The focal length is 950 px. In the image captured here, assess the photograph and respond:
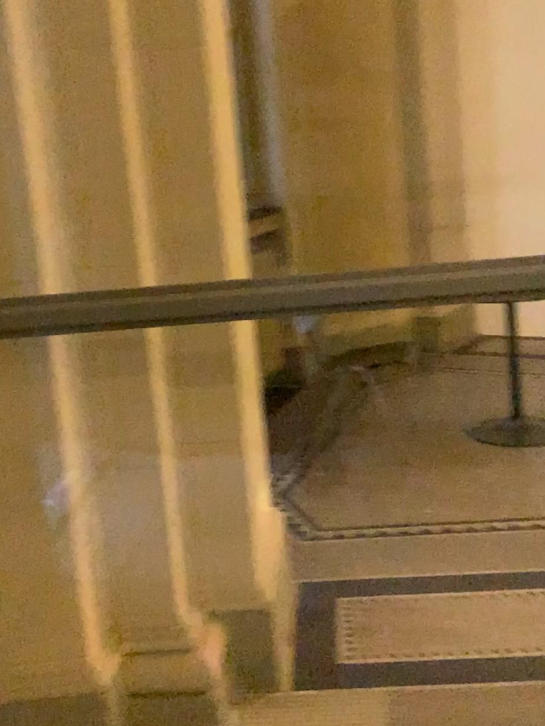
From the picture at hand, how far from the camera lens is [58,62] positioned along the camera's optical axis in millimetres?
2141

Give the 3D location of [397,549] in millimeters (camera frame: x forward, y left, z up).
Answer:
(3323, -431, -636)

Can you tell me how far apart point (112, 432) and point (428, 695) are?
105cm

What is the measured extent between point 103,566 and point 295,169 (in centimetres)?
114

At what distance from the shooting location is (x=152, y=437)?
7.89ft

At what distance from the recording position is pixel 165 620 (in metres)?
2.52

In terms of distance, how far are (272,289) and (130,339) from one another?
59 centimetres

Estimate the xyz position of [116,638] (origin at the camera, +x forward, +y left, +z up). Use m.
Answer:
(2.42, 0.39, -0.68)

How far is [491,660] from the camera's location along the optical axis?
2628 mm

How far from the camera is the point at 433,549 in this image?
3.29 m

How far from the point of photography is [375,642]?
2775 millimetres

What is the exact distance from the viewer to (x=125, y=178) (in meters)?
2.22

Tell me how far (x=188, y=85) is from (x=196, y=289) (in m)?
0.72

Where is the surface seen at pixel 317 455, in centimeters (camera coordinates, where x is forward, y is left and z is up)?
(424, -20, -41)

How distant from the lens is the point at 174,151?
2.35 m

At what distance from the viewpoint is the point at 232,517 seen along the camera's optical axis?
2.68 meters
